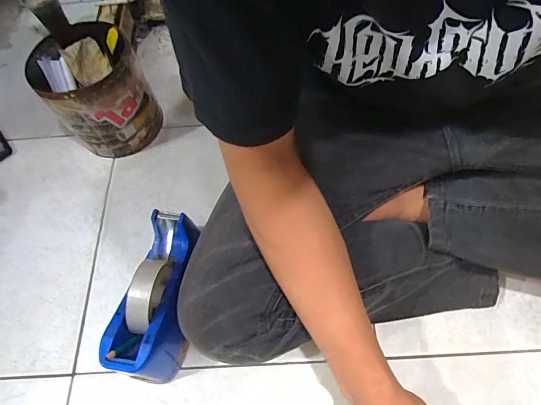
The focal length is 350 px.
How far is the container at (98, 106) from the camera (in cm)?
58.3
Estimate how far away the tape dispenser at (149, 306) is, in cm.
45.2
